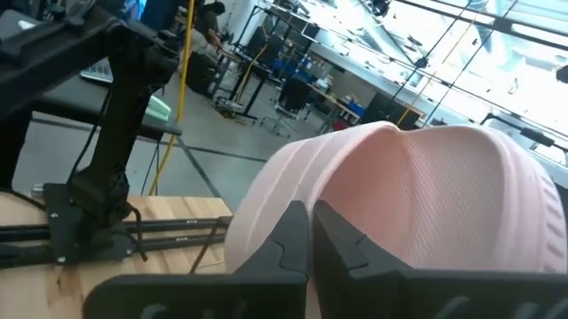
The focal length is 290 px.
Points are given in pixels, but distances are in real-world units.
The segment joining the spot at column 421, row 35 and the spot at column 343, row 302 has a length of 514.3 centimetres.
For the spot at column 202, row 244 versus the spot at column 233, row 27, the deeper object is the spot at column 233, row 27.
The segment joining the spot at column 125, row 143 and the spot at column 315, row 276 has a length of 44.5 centimetres.
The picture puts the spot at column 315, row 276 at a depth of 8.8 centimetres.
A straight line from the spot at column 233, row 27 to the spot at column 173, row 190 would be 377.1 centimetres long.
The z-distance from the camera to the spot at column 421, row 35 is 433.8 centimetres.
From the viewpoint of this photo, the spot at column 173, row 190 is 237.1 centimetres away.
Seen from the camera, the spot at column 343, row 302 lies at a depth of 6.5 centimetres.
